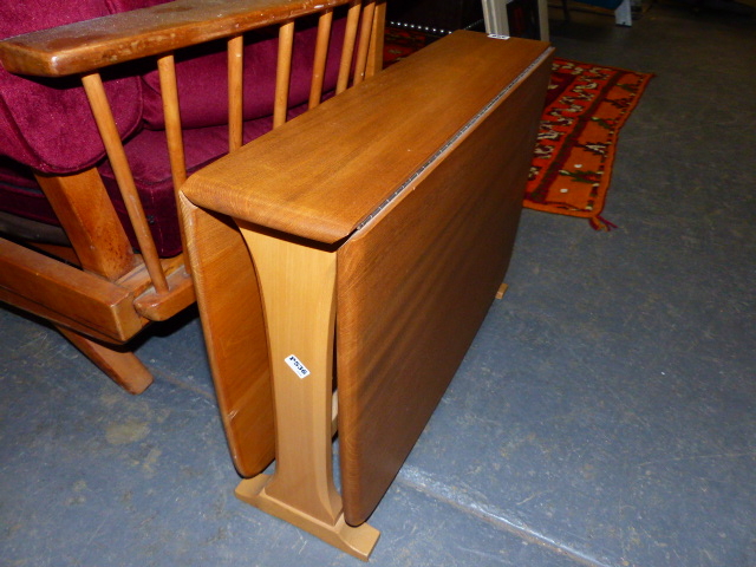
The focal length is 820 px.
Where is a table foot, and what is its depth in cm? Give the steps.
Location: (307, 522)
Opposite edges: (236, 487), (372, 548)
Apparent span = √((372 - 236)² + (548 - 487)²) = 149 px
Real span ≈ 36.0 cm
Distance from the camera = focal length · real span / apparent span = 820 · 36.0 / 149 = 198.1 cm
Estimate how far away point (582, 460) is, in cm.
220.2
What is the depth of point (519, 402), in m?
2.37
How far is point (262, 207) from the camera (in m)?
1.39
